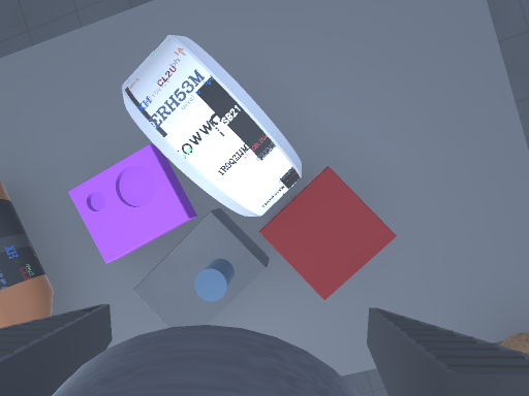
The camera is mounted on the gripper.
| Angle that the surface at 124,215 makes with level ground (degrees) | 0 |
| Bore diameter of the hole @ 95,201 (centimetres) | 1.3 |
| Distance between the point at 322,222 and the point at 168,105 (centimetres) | 8.1 |
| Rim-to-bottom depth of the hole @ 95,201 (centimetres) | 0.3 |
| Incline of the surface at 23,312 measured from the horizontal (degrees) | 68 |
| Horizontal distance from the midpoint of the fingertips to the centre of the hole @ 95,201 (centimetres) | 11.1 |
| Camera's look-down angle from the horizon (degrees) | 85 |
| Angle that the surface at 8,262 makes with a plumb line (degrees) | 16 |
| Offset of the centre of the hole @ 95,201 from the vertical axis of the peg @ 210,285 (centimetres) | 9.1 |
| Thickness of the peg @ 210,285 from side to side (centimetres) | 1.7 |
